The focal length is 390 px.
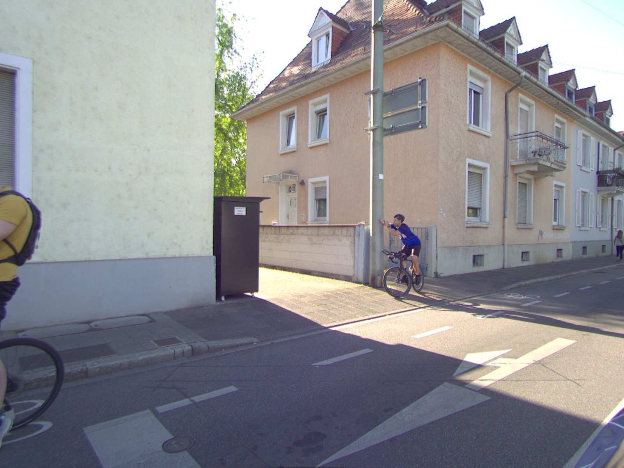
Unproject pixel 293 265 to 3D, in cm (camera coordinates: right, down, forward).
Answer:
(-61, 95, 1221)

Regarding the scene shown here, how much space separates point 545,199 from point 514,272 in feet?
21.3

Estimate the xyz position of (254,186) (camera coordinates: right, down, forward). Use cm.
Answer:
(-302, -240, 2032)

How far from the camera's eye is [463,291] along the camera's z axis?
9.70m

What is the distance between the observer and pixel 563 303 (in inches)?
327

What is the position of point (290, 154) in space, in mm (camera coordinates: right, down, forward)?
(-999, -3550, 17924)

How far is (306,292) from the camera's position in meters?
8.44

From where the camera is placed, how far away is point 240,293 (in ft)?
26.6

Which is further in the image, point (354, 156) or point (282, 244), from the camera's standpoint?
point (354, 156)

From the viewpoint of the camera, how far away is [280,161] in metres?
18.5

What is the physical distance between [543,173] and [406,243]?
36.4 ft

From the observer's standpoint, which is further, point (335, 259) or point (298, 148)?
point (298, 148)

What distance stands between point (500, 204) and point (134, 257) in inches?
527

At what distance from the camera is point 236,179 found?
28.0 metres

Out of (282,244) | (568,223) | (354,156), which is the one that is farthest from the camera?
(568,223)

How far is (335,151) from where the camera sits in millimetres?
15628

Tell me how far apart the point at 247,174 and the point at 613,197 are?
2341 cm

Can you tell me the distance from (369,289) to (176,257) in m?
4.51

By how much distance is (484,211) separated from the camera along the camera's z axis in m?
14.4

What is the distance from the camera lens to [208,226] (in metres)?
7.15

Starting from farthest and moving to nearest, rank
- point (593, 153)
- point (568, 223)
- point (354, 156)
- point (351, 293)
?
point (593, 153) > point (568, 223) > point (354, 156) > point (351, 293)

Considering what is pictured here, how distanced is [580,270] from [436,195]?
23.5 feet

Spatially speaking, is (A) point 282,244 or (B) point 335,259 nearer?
(B) point 335,259
